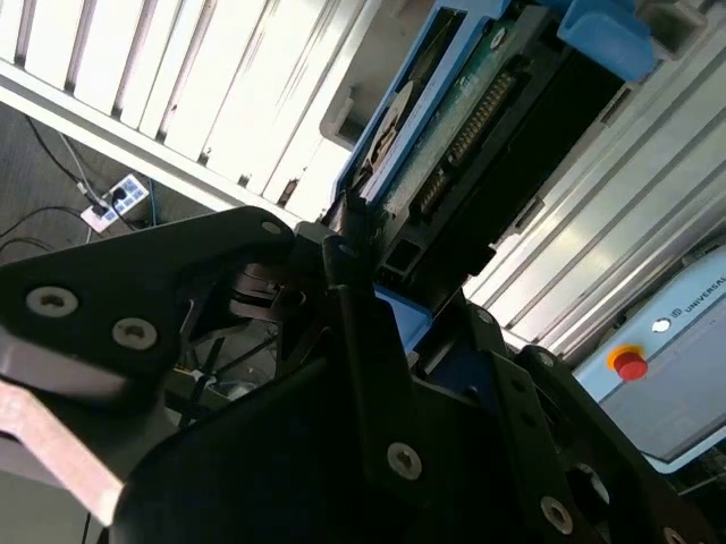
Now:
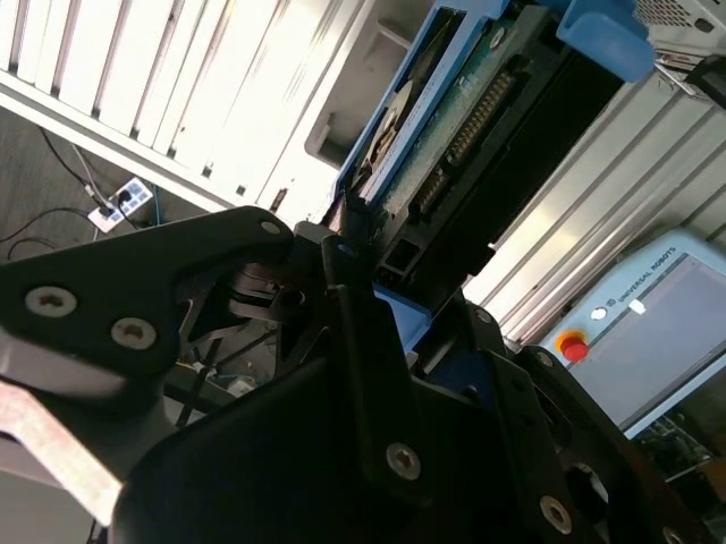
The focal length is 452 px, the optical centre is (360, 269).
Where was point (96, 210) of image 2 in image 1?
[90, 208]
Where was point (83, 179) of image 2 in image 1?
[75, 176]
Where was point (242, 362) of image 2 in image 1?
[243, 368]
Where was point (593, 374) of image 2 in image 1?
[651, 393]
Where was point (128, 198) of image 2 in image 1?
[123, 196]
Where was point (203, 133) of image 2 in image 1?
[199, 112]
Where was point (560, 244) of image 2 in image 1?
[616, 244]
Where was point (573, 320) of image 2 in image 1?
[630, 332]
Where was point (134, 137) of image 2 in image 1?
[116, 117]
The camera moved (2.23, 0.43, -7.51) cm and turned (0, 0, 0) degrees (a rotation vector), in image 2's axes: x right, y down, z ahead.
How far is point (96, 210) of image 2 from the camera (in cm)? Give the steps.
Same point in image 1: (90, 208)
Lens distortion: small
Corrected for the turn = (90, 208) rotated by (0, 0, 0) degrees = (90, 208)
Shift in x = 90 - 96 = -6 px, too small to triangulate
Depth by eye ≈ 140.5 cm
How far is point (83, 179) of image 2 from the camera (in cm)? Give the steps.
Same point in image 1: (75, 176)
Lens distortion: small
Corrected for the turn = (75, 176) rotated by (0, 0, 0) degrees = (75, 176)
Shift in x = 75 - 83 = -8 px, too small to triangulate
Depth by eye ≈ 137.9 cm
